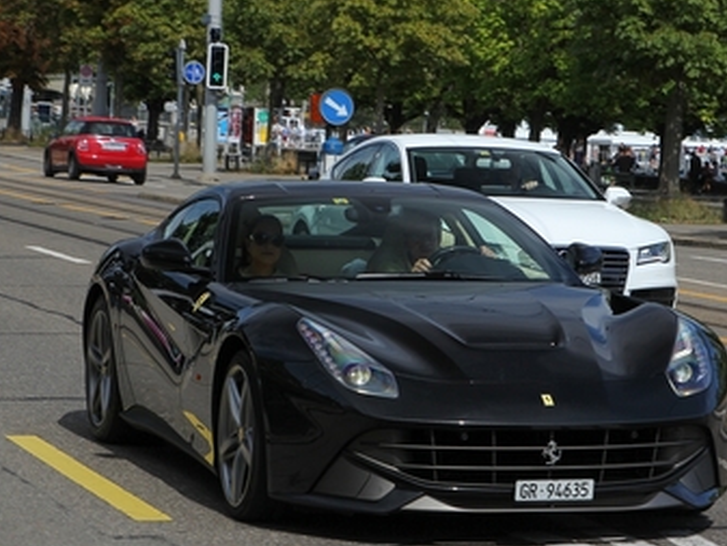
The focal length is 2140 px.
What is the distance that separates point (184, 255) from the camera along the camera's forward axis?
842cm

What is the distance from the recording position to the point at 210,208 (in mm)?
9197

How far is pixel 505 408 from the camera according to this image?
7.04 metres

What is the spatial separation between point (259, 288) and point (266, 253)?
349mm

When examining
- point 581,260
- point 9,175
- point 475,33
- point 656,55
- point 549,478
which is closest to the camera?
point 549,478

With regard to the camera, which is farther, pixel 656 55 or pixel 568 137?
pixel 568 137

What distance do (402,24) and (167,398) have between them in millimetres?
48353

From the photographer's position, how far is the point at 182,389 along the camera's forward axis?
8.38m

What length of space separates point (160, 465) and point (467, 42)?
52.5 m

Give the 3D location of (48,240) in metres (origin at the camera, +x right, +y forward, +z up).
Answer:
(-3.68, 25.10, 0.38)

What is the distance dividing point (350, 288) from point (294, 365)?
904mm

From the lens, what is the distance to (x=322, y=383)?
719 cm

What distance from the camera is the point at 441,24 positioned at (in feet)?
188

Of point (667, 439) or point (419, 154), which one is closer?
point (667, 439)

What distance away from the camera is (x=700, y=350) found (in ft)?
25.1

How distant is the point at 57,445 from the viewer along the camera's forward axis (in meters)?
9.44

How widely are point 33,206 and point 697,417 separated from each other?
28062 millimetres

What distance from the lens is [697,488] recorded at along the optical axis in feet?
24.2

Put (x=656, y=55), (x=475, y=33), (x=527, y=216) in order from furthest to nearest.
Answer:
(x=475, y=33), (x=656, y=55), (x=527, y=216)

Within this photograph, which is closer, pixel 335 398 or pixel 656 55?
pixel 335 398

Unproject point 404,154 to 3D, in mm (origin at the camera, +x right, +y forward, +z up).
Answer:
(344, 17932, 994)

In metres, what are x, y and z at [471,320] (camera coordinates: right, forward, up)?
(0.38, 7.54, -0.17)

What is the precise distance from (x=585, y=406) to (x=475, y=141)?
10.9 m
